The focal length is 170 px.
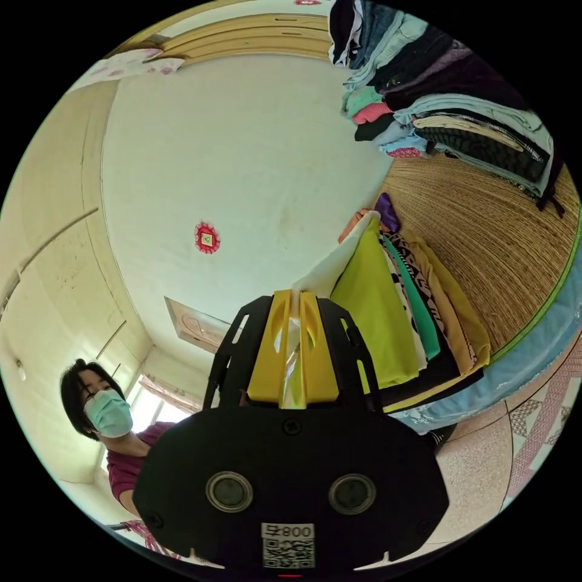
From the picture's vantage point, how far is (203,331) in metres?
2.295

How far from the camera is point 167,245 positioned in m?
1.318

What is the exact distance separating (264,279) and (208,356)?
7.106ft

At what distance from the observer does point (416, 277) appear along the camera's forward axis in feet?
0.846

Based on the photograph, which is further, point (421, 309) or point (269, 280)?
point (269, 280)

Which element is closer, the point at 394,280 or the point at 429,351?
the point at 429,351

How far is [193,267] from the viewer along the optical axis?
56.92 inches

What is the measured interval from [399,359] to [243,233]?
47.86 inches

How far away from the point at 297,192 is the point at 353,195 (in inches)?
12.66

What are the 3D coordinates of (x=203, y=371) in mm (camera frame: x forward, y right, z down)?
(3111, -1918, 1595)

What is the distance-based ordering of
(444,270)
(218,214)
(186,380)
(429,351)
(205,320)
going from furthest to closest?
1. (186,380)
2. (205,320)
3. (218,214)
4. (444,270)
5. (429,351)

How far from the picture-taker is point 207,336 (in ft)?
7.801

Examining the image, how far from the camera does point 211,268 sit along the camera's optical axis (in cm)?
141.6

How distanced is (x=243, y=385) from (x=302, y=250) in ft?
3.791

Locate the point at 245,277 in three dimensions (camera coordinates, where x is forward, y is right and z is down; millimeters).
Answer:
(1422, -418, -164)

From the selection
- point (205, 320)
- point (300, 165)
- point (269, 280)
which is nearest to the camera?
point (300, 165)

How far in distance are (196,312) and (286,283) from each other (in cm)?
136.6

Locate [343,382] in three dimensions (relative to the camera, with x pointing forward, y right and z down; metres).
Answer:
(0.064, 0.021, 0.035)

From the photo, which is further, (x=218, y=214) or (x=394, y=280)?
(x=218, y=214)

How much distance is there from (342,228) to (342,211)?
0.110 m

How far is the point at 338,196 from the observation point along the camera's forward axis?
2.812ft

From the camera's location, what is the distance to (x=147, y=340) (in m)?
2.759

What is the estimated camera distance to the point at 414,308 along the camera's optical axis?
0.593ft
